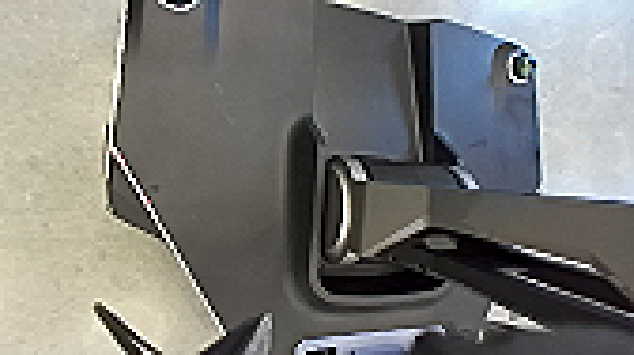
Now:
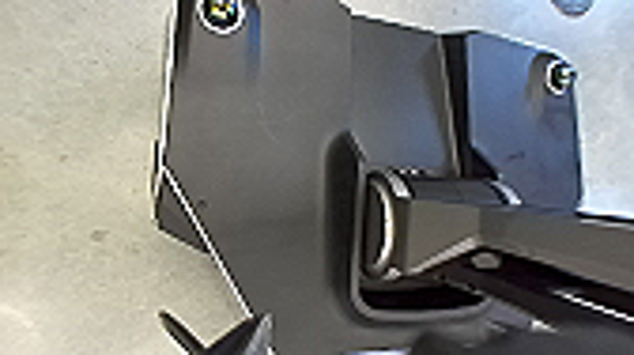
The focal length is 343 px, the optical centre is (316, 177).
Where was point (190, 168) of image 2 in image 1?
[143, 151]
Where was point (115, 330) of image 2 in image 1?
[72, 324]
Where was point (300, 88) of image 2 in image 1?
[260, 71]
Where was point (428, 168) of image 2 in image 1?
[392, 155]
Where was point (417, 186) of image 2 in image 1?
[375, 171]
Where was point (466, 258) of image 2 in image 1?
[417, 239]
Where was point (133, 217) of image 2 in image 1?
[92, 206]
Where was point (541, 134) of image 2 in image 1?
[502, 123]
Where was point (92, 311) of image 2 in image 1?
[47, 305]
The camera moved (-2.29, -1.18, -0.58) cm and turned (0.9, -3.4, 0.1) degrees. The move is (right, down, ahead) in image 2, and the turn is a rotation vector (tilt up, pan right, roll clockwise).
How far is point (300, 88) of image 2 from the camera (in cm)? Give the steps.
Match in image 1: (260, 71)
Lens distortion: small
With the camera's turn undone = (260, 71) rotated by (-0.9, 3.4, -0.1) degrees = (281, 78)
Parallax in x = 281 - 300 = -19 px
Pixels from centre = 281 - 316 = -35 px
Depth = (focal length * move right - pixels from centre * move ahead) / parallax = (343 * (-2.29) - (-35) * (-0.58)) / (-19) = (-785.47 - 20.3) / (-19) = -805.77 / (-19) = 42.4 cm
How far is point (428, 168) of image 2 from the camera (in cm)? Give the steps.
Match in image 1: (392, 155)
Lens distortion: small
With the camera's turn undone = (392, 155) rotated by (-0.9, 3.4, -0.1) degrees = (414, 160)
Parallax in x = 414 - 428 = -14 px
Pixels from centre = 414 - 316 = 98 px
Depth = (focal length * move right - pixels from centre * move ahead) / parallax = (343 * (-2.29) - 98 * (-0.58)) / (-14) = (-785.47 - (-56.84)) / (-14) = -728.63 / (-14) = 52.0 cm
